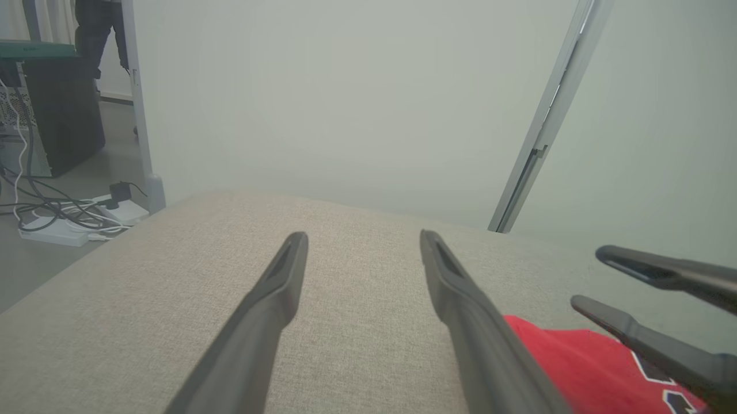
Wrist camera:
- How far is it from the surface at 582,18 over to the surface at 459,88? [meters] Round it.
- About 0.29 m apart.
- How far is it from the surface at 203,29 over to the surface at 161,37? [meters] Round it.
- About 0.10 m apart.
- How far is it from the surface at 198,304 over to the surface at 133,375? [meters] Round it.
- About 0.07 m apart.
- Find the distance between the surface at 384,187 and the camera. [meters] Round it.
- The camera is 0.75 m from the surface at 384,187.
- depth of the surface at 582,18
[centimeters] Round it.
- Its depth is about 58 cm.
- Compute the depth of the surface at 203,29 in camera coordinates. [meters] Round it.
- Approximately 0.59 m.
